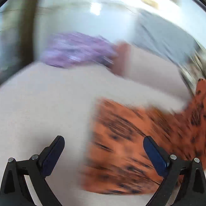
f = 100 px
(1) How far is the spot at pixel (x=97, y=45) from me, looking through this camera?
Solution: 0.533 m
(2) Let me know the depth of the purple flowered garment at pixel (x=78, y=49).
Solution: 0.491 m
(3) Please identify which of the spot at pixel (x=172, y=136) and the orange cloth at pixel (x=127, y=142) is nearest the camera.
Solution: The orange cloth at pixel (x=127, y=142)
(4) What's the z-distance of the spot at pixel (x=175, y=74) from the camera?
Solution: 0.518 m
